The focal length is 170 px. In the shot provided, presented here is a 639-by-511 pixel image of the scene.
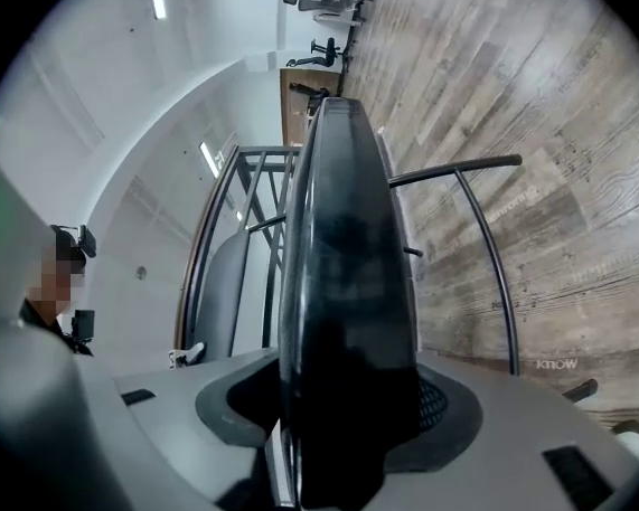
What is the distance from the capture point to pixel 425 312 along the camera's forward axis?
1.776 ft

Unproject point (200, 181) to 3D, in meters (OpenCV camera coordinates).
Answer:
(-3.007, -1.875, 3.692)

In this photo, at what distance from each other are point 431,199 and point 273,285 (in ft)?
2.416

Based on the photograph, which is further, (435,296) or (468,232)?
(435,296)

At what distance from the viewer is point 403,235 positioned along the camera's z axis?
2.349ft

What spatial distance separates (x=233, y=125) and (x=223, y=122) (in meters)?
0.370

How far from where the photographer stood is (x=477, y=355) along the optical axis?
0.291 meters

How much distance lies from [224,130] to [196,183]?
1.779 metres

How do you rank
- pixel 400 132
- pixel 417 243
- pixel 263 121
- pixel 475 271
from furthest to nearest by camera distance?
pixel 263 121
pixel 400 132
pixel 417 243
pixel 475 271

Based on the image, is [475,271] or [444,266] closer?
[475,271]

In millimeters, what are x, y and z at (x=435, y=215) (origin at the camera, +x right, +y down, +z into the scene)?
(414, -150, 522)

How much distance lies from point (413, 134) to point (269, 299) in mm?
1002

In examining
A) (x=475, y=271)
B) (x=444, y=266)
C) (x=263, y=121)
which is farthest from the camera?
(x=263, y=121)

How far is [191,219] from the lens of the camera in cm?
361.7

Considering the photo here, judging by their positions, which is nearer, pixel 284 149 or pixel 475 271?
pixel 475 271

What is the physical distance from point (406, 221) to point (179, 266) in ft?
15.089

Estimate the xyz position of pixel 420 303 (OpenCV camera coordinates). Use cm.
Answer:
(39.4, 18.8, 58.3)

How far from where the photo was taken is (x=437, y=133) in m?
0.474

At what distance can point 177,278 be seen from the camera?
10.968ft

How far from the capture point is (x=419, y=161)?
0.612 meters

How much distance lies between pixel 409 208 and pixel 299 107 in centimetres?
449.5

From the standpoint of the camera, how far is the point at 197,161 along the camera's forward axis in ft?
11.044

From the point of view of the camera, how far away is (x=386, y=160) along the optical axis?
0.894 meters
